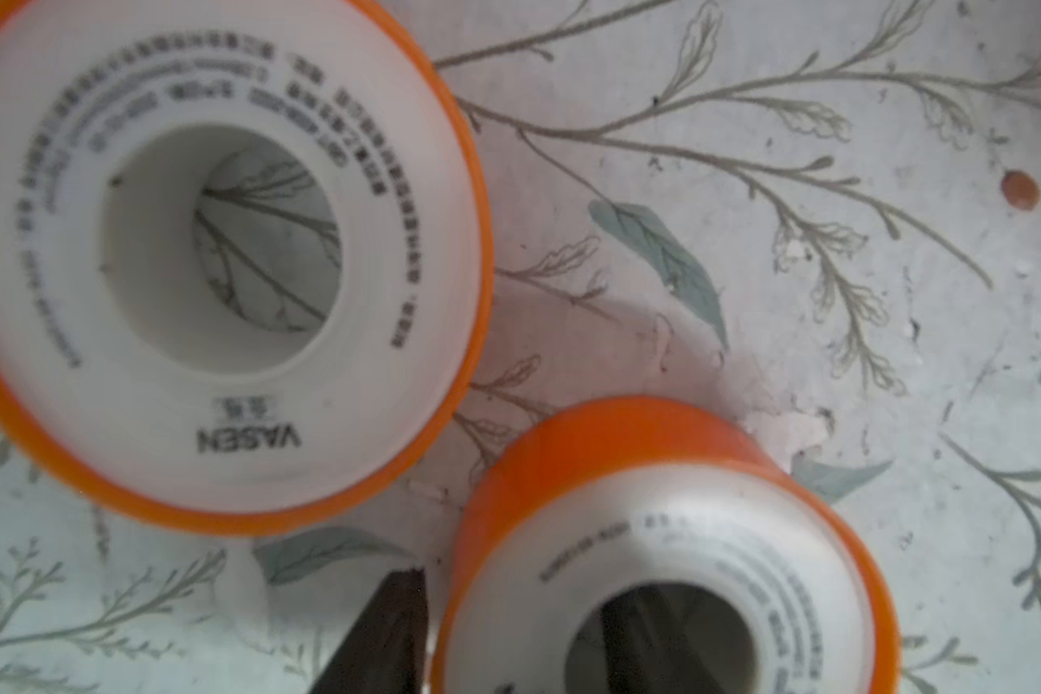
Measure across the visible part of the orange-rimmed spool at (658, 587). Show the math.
Real span ≈ 6.6 cm
Endpoints: (450, 587), (888, 587)
Span in the image = 888 - 450 = 438 px
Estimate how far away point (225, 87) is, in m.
0.070
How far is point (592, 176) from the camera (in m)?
0.095
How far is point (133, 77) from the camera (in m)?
0.069
